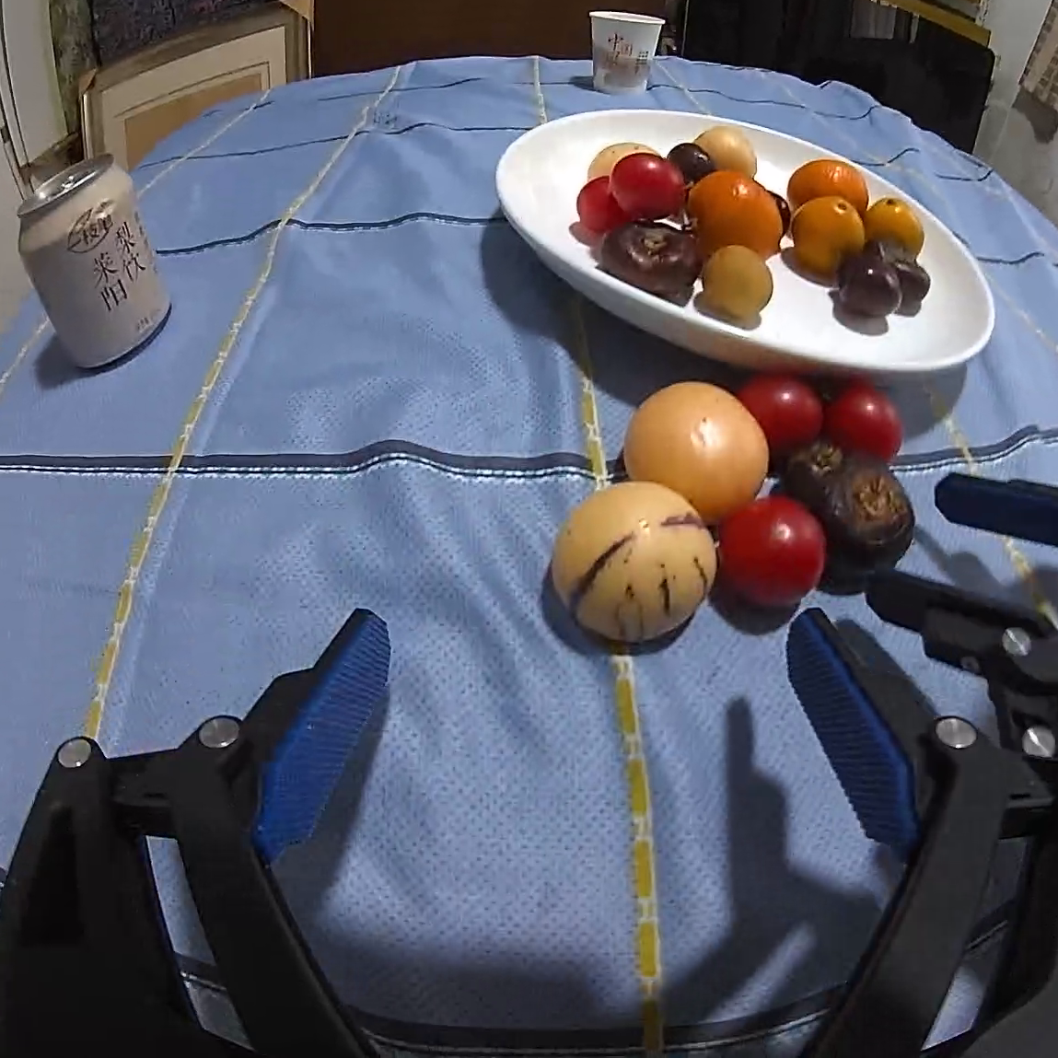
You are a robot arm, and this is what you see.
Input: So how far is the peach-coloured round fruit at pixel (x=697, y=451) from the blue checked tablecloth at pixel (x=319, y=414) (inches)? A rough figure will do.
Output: 5
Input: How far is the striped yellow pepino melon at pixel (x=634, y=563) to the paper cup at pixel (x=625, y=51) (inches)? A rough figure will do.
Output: 20
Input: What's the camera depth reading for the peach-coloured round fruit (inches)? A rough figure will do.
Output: 6
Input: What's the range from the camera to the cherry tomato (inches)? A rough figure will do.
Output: 5
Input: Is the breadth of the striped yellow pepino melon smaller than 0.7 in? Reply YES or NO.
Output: NO
